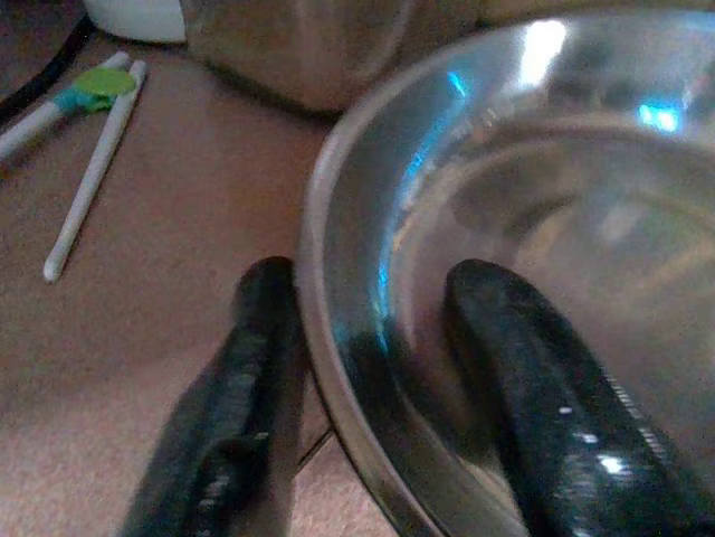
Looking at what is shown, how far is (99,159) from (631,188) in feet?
0.661

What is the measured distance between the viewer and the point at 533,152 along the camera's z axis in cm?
15.1

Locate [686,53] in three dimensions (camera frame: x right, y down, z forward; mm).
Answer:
(110, -73, 154)

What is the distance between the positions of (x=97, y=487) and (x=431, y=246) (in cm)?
9.9

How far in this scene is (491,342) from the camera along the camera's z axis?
2.83 inches

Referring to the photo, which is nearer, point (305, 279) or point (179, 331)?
point (305, 279)

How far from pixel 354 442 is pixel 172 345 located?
0.079 m

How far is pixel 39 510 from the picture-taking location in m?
0.100

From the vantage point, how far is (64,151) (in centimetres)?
19.8

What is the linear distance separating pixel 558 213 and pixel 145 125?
7.29 inches

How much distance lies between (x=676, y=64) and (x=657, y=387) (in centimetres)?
11.7

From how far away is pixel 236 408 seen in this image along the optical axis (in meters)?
0.062

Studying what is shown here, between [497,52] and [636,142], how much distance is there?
5.7 cm

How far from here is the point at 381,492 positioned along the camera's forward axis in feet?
0.220

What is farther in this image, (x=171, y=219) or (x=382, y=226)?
(x=171, y=219)

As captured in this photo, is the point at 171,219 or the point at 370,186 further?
the point at 171,219

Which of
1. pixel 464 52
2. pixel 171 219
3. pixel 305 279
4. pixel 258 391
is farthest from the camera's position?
pixel 171 219

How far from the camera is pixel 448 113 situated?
0.142 m

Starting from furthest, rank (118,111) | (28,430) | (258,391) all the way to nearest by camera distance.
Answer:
(118,111), (28,430), (258,391)

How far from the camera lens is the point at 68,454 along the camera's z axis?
108mm

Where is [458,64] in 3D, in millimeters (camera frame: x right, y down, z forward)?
(30, -64, 143)

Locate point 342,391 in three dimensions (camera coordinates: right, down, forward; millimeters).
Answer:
(-3, 20, 74)

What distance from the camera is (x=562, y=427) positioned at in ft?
0.191
